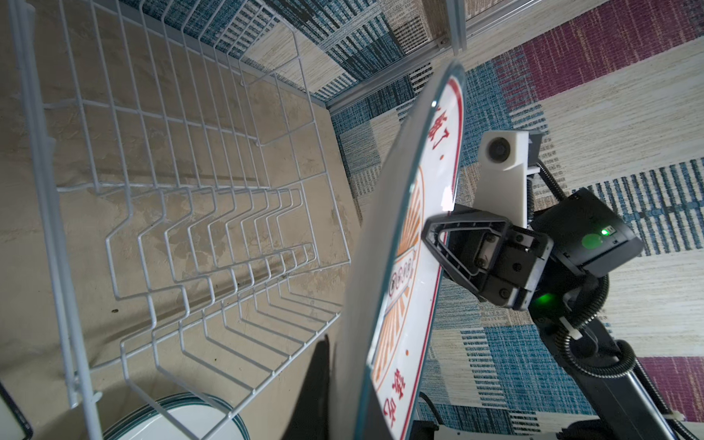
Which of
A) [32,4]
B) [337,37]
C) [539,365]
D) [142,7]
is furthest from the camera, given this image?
[539,365]

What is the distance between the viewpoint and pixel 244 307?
1.201 feet

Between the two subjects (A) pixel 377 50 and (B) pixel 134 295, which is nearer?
(B) pixel 134 295

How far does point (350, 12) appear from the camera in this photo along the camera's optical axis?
0.486m

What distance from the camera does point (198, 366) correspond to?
297mm

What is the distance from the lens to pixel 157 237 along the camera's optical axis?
11.21 inches

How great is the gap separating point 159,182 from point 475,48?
0.735 meters

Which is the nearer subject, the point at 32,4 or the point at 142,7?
the point at 32,4

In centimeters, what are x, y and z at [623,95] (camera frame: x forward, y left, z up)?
(55.2, -55.8, 24.1)

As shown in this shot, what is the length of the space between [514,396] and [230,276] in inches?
30.81

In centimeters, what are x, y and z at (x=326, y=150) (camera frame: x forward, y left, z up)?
(69.3, 7.2, 17.7)

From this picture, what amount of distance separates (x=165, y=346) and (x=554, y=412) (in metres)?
0.871

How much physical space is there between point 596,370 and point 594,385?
0.031 metres

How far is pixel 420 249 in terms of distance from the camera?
20.1cm

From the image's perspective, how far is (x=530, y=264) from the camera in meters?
0.224

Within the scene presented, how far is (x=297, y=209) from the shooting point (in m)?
0.525

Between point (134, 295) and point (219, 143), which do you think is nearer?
point (134, 295)

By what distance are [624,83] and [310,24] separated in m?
0.650

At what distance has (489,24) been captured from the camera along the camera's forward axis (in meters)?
0.612

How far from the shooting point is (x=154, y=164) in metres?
0.297

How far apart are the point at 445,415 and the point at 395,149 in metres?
0.964

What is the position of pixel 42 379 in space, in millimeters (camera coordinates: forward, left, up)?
(194, 240, -116)

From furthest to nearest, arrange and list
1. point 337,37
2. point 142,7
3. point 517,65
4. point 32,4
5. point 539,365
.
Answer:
1. point 539,365
2. point 517,65
3. point 337,37
4. point 142,7
5. point 32,4
